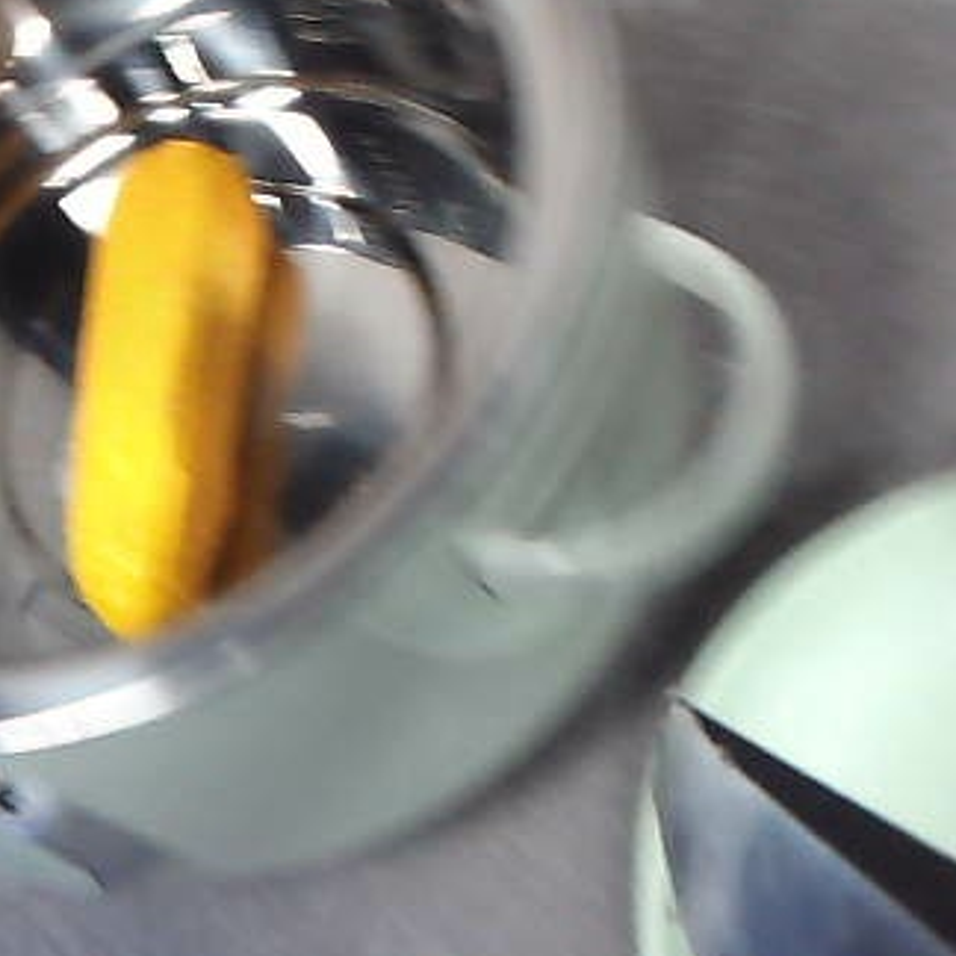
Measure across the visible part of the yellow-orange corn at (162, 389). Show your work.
True size: about 4.8 cm
Edges: (75, 378), (257, 402)
Apparent size = sqrt((257 - 75)^2 + (402 - 378)^2) = 184 px
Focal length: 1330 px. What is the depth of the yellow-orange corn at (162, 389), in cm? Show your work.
Distance from the camera = focal length * true size / apparent size = 1330 * 4.8 / 184 = 34.7 cm
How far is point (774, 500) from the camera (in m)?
0.341
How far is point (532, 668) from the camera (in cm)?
28.1
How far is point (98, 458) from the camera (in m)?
0.316
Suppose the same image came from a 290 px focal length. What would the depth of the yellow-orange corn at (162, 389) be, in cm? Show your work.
Distance from the camera = focal length * true size / apparent size = 290 * 4.8 / 184 = 7.6 cm
